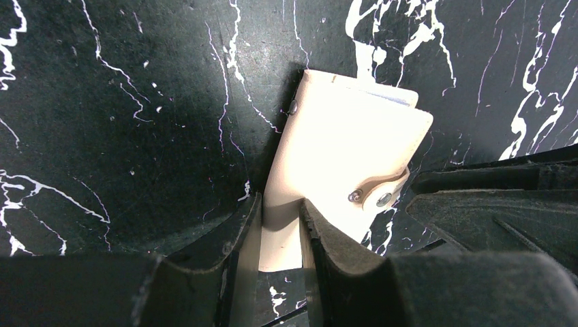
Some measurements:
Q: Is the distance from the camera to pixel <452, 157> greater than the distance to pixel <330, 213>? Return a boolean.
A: True
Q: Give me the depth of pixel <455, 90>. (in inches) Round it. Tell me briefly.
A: Roughly 7 inches.
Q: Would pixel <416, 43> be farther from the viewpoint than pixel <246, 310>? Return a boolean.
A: True
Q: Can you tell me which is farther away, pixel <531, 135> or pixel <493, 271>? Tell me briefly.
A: My answer is pixel <531, 135>.
